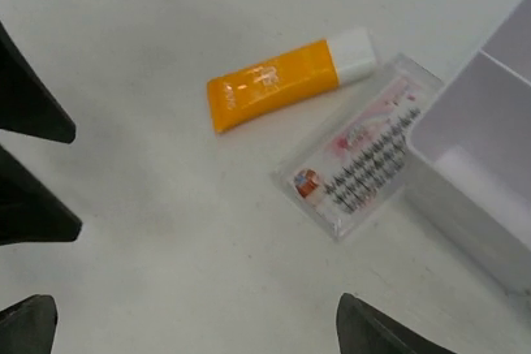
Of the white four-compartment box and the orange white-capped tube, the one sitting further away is the orange white-capped tube.
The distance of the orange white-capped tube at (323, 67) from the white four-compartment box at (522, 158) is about 13.6 cm.
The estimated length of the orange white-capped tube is 11.5 cm.
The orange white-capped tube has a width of 3.3 cm.
